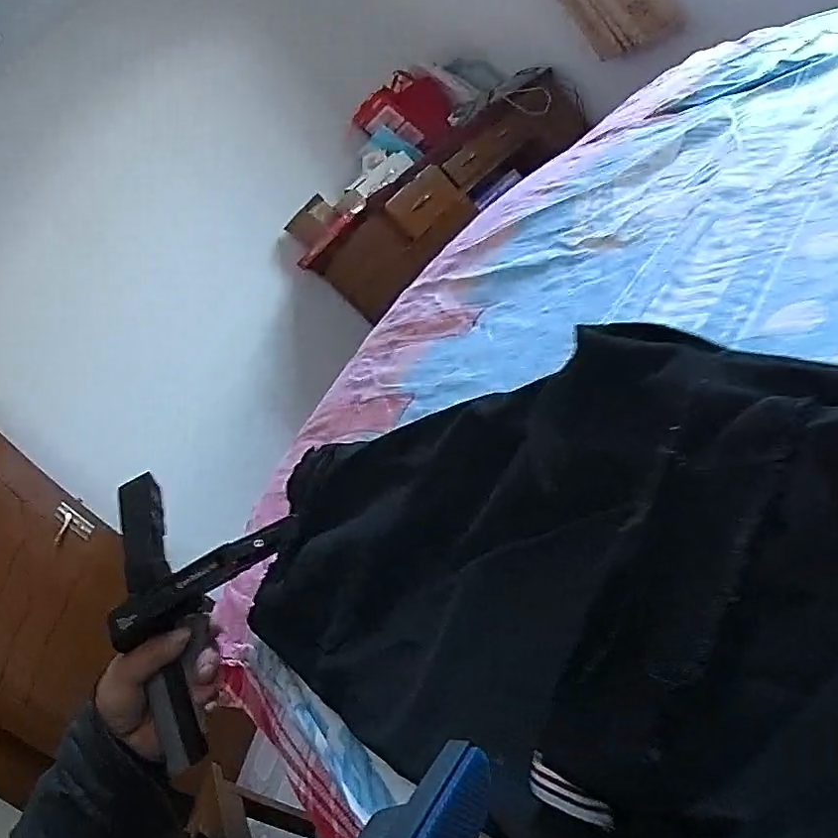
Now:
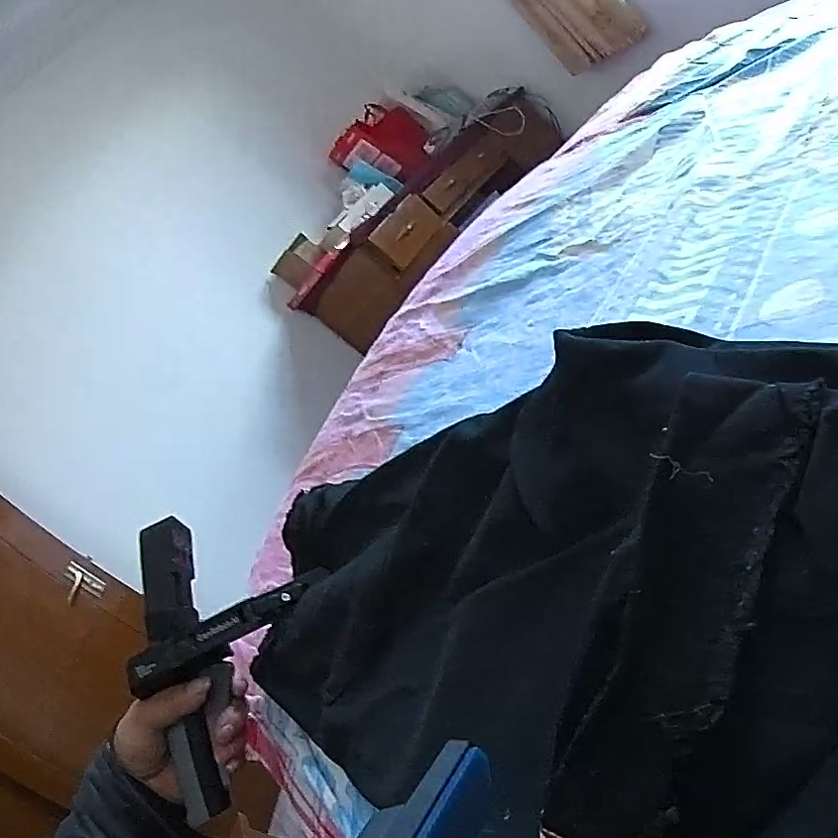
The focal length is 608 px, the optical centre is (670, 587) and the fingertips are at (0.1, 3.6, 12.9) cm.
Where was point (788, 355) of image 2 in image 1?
[787, 370]
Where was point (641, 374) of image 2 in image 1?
[654, 373]
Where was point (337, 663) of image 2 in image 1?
[339, 616]
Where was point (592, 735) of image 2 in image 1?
[590, 686]
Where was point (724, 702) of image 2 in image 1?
[706, 663]
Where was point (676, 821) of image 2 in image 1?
[658, 762]
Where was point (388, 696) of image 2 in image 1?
[390, 648]
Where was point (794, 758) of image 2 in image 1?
[768, 712]
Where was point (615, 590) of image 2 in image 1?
[619, 561]
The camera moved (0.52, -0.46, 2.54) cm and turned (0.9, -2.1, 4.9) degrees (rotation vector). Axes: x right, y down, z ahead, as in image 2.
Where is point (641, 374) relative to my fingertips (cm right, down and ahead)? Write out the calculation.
Same point in image 1: (654, 373)
Lens distortion: too large to triangulate
Estimated depth ≈ 22.3 cm
Right of the camera ≈ -1.1 cm
Down from the camera ≈ -8.2 cm
From the fingertips = (right, down, depth) - fingertips = (-1.1, -8.2, 22.3) - (0.1, 3.6, 12.9) = (-1.2, -11.8, 9.4) cm
Would closing now pinch that exact spot? no
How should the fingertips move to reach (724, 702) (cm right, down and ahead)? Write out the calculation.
Same point in image 1: (706, 663)
Lens distortion: small
With the camera's turn undone = (706, 663) rotated by (-0.9, 2.1, -4.9) degrees = (735, 669)
Parallax in y = 669 - 702 = -33 px
Pixels from centre = 669 - 587 = 82 px
Depth = (focal length × move down - pixels from centre × move ahead) / parallax = (608 × (-0.46) - 82 × 2.54) / (-33) = (-279.68 - 208.28) / (-33) = -487.96 / (-33) = 14.8 cm
Right of the camera = (x - centre x) × depth / focal length = (724 - 670) × 14.8 / 608 = 1.3 cm
Down from the camera = (y - centre y) × depth / focal length = (702 - 587) × 14.8 / 608 = 2.8 cm
From the fingertips = (right, down, depth) - fingertips = (1.3, 2.8, 14.8) - (0.1, 3.6, 12.9) = (1.2, -0.8, 1.9) cm
Would closing now pinch that exact spot? no
